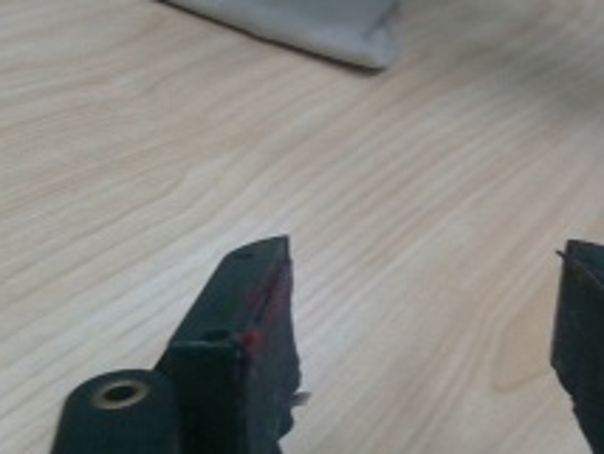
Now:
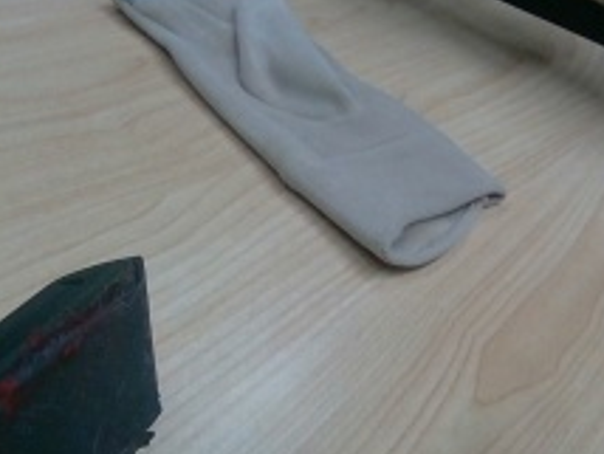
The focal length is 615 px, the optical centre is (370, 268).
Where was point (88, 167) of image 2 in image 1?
[111, 140]
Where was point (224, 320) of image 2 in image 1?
hidden
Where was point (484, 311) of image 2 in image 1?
[505, 293]
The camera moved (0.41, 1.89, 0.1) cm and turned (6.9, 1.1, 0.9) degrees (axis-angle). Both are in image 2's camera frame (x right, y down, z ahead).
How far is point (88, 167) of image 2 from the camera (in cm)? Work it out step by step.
In image 1: (111, 140)
Lens distortion: small
Without the rotation = (111, 140) rotated by (-6.9, -1.1, -0.9) degrees = (100, 219)
Shift in y = 219 - 167 = 52 px
Pixels from centre = 219 - 268 = -49 px
Depth = (focal length * move down - pixels from centre * move ahead) / shift = (615 * 1.89 - (-49) * 0.1) / 52 = (1162.35 - (-4.9)) / 52 = 1167.25 / 52 = 22.4 cm
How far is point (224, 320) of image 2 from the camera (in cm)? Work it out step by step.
In image 1: hidden, so can't triangulate
Depth: about 18.5 cm
